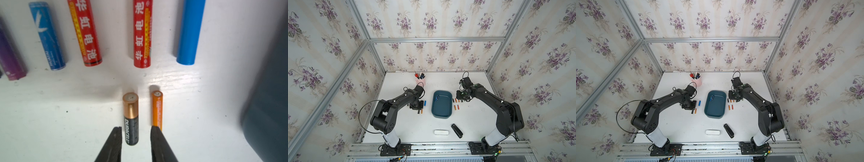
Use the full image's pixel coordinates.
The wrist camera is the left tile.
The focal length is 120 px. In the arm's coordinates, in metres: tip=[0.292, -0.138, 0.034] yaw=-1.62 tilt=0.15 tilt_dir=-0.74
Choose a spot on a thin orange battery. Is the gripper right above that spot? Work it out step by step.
Thin orange battery: pixel (157, 108)
Spot straight below the gripper: (136, 119)
Gap right in the image ≈ 0.019 m
Gap up in the image ≈ 0.007 m
Image right, in the arm's axes = (cos(yaw), sin(yaw)) = (cos(-1.62), sin(-1.62)) = (-0.049, -0.999)
Image up, in the arm's axes = (-sin(yaw), cos(yaw)) = (0.999, -0.049)
Move = gap right × image right + gap up × image up = 0.019 × (-0.049, -0.999) + 0.007 × (0.999, -0.049) = (0.006, -0.019) m
New position = tip + move = (0.292, -0.138) + (0.006, -0.019) = (0.298, -0.157) m
Distance to move = √(0.006² + (-0.019)²) = 0.01992 m
Lined up (within 0.02 m)? 0.01992 < 0.02, so yes
